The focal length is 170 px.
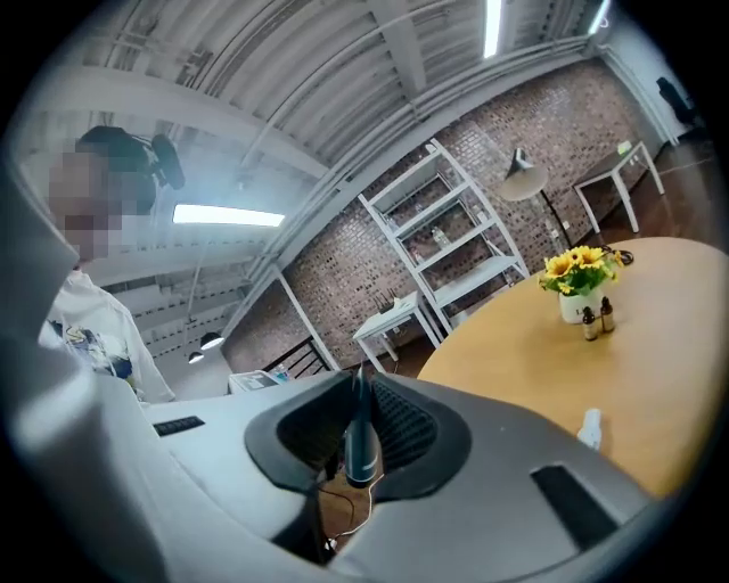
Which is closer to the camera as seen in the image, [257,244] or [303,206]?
[303,206]

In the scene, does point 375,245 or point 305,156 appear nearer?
point 305,156

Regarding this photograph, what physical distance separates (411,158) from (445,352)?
8.405 feet

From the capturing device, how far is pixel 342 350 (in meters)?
3.131

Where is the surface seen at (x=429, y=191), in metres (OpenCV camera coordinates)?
(0.935, -1.241, 2.064)

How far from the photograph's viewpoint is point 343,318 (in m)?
2.981

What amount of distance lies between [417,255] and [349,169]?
4.865 ft

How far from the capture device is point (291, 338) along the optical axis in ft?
11.934

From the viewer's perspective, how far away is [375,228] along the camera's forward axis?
8.163ft

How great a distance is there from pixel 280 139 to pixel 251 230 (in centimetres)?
183.0

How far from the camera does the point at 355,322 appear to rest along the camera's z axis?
114.32 inches

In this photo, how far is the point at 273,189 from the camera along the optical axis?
2.155 m

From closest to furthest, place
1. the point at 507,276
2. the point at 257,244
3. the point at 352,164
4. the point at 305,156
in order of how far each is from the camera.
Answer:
1. the point at 305,156
2. the point at 507,276
3. the point at 352,164
4. the point at 257,244

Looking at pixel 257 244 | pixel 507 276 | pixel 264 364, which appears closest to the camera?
pixel 507 276

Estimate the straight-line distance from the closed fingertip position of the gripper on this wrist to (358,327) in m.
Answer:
2.882

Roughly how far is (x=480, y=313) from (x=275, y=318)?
4020 mm

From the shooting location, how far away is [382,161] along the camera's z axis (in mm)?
2219

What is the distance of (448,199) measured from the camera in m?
1.465

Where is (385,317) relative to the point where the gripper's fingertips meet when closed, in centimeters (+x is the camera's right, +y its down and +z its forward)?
(29.9, 33.8, 187.0)

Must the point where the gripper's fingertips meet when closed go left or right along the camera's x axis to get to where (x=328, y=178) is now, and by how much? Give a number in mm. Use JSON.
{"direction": "left", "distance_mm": 414}

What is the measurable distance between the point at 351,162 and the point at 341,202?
2.236 ft

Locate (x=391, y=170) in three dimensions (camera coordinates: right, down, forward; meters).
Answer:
(0.449, -1.666, 2.232)

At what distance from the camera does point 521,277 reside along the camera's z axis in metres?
1.753

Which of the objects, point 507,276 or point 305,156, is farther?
point 507,276

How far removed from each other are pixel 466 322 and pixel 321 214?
2.706m

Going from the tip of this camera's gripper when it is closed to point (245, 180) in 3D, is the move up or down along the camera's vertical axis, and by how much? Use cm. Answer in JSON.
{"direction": "up", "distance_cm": 95.6}

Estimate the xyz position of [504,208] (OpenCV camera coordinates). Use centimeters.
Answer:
(186.0, -97.2, 174.1)
